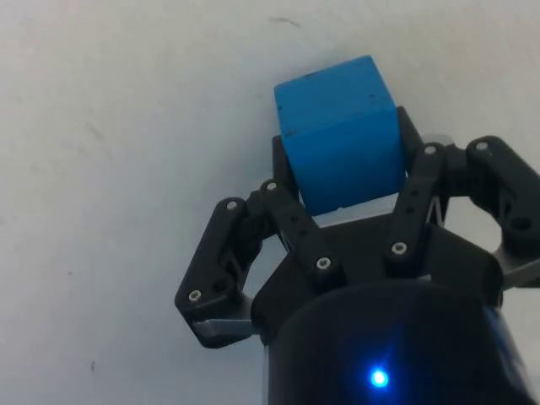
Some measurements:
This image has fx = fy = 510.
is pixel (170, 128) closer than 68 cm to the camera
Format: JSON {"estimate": true}
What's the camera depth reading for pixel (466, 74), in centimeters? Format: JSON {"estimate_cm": 29.3}
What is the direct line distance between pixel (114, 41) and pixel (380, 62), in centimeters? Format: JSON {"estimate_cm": 14.4}
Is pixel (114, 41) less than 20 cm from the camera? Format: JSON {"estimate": false}
